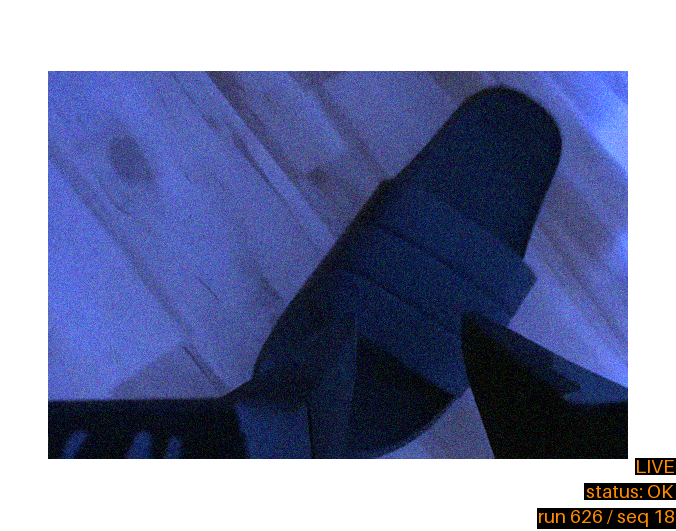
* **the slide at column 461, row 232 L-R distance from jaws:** 3.2 cm to the right
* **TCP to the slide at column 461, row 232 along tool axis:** 8.7 cm
